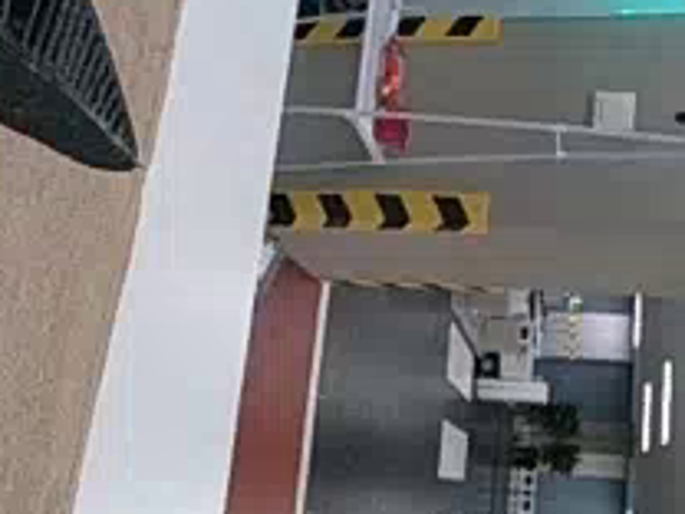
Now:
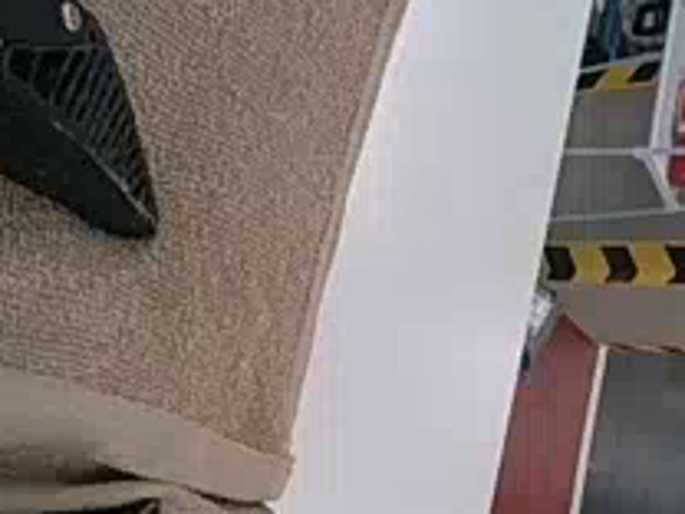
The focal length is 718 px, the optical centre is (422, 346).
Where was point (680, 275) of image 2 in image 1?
[387, 221]
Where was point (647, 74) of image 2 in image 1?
[353, 31]
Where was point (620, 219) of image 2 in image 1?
[334, 169]
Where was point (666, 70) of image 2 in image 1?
[370, 35]
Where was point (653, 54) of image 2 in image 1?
[358, 13]
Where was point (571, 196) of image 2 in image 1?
[290, 148]
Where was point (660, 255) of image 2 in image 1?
[370, 203]
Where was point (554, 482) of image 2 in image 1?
[288, 412]
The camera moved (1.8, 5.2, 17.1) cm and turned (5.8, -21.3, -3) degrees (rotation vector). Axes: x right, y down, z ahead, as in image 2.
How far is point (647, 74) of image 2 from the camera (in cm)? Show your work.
Same point in image 1: (353, 31)
Lens distortion: small
With the camera's turn undone = (353, 31) rotated by (-5.8, 21.3, 3) degrees = (638, 109)
Shift in y = 109 − 74 = 35 px
Pixels from centre = 109 − 346 = -237 px
Depth = (focal length × move down − pixels from centre × move ahead) ÷ shift = (718 × 5.2 − (-237) × 17.1) ÷ 35 = (3733.6 − (-4052.7)) ÷ 35 = 7786.3 ÷ 35 = 222.5 cm
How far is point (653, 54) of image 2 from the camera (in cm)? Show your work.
Same point in image 1: (358, 13)
Lens distortion: small
With the camera's turn undone = (358, 13) rotated by (-5.8, 21.3, 3) degrees = (644, 91)
Shift in y = 91 − 54 = 37 px
Pixels from centre = 91 − 346 = -255 px
Depth = (focal length × move down − pixels from centre × move ahead) ÷ shift = (718 × 5.2 − (-255) × 17.1) ÷ 37 = (3733.6 − (-4360.5)) ÷ 37 = 8094.1 ÷ 37 = 218.8 cm
